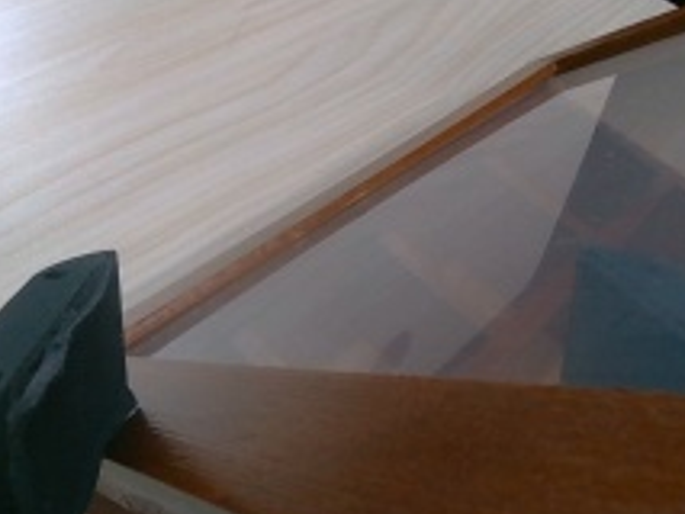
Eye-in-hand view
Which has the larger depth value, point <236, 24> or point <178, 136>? point <236, 24>
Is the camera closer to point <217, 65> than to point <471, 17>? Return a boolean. true
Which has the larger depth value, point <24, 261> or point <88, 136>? point <88, 136>
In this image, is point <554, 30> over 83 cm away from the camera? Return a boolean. false
